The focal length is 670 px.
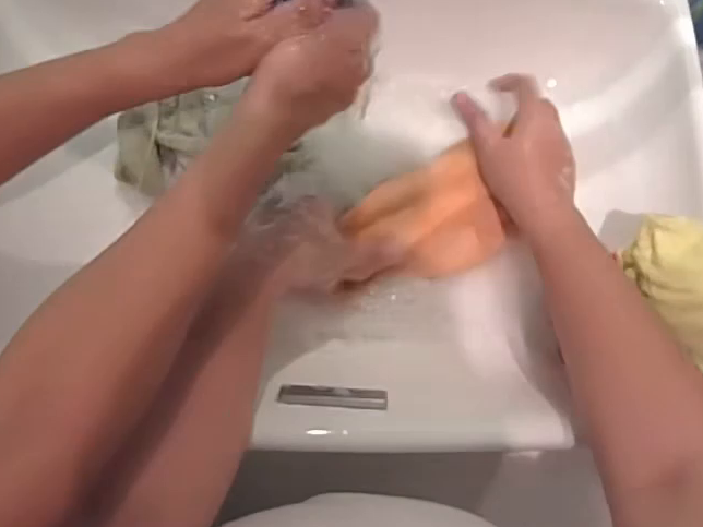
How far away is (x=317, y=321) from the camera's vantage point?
20.31 inches

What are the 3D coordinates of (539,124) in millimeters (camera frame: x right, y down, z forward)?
(143, -106, 489)

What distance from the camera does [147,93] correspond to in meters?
0.372

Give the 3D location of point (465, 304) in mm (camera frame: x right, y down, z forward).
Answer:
(90, 33, 528)

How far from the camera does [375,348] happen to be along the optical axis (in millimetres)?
501

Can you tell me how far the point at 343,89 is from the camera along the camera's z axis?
1.222ft

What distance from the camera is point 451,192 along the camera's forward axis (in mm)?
511

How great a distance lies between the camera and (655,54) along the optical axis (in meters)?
0.499

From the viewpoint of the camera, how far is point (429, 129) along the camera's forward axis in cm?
56.6

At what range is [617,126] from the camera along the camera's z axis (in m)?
0.519

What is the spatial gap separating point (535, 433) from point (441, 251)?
168mm

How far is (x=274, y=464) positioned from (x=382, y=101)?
1.083 ft

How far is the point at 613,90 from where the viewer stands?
52.0 cm

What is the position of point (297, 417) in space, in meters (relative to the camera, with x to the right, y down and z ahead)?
(-0.034, 0.097, 0.417)
